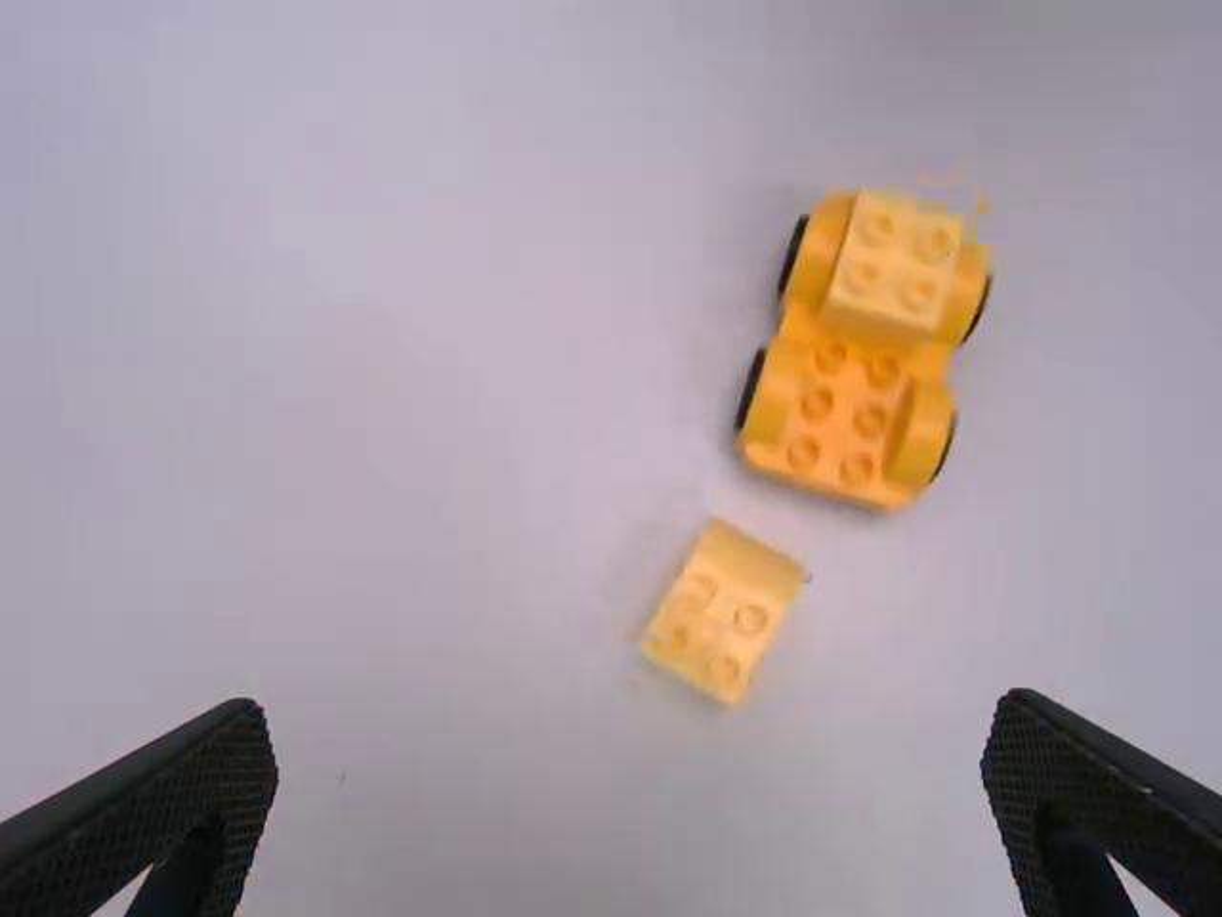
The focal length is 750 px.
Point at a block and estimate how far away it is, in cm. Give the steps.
Pixel: (715, 625)
Opposite edges: (686, 678), (758, 542)
Span in pixels = √((758 - 686)² + (678 - 542)²) = 154 px
Real span ≈ 4.3 cm
Distance from the camera = focal length · real span / span in pixels = 750 · 4.3 / 154 = 20.9 cm
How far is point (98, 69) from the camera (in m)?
0.280
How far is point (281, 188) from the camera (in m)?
0.265
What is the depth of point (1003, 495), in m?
0.231
